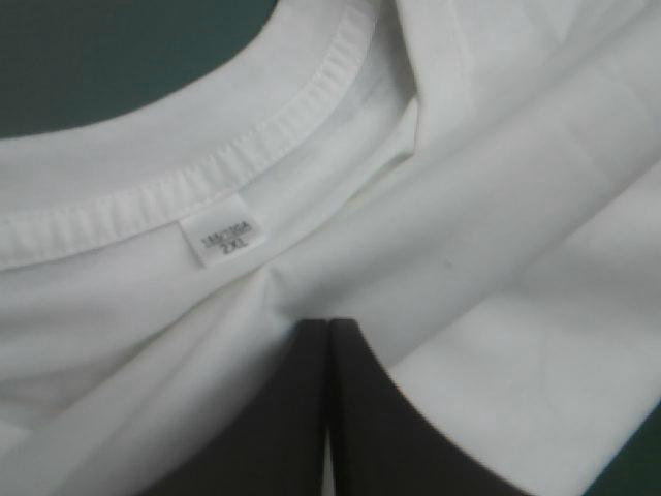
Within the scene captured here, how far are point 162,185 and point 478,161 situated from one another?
0.09m

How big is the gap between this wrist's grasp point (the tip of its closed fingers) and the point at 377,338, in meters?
0.02

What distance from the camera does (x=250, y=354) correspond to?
117 millimetres

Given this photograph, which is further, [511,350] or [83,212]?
[511,350]

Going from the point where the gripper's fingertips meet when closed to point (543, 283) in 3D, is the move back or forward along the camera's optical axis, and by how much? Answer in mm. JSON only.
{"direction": "forward", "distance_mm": 42}

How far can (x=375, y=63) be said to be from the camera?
13.7cm

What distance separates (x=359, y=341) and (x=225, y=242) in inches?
1.46

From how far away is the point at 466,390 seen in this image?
0.14 meters

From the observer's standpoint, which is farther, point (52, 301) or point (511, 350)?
point (511, 350)

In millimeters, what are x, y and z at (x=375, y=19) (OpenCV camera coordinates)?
(13, -54, 137)

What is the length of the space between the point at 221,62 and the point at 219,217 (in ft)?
0.12

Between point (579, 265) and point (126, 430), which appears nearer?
point (126, 430)

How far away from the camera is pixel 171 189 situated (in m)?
0.11

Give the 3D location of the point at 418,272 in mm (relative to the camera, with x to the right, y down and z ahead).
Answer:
(25, 13, 138)

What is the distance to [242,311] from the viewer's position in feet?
0.38

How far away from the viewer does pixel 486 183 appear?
0.14 metres

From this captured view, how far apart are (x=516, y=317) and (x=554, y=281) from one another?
0.02 meters

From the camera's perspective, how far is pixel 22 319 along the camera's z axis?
0.10 metres

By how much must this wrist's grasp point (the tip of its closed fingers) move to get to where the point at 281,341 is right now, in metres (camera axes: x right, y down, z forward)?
(-0.012, -0.003, 0.002)

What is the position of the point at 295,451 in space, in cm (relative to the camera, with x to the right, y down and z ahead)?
(-0.4, 3.0, 6.8)

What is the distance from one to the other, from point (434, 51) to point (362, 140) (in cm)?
3.2

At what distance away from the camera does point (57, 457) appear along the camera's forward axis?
4.13 inches

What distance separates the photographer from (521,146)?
0.490ft

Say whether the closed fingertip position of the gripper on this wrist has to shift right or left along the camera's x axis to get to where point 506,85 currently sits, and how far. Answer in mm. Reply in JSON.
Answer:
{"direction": "right", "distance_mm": 52}

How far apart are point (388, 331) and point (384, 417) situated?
0.06m
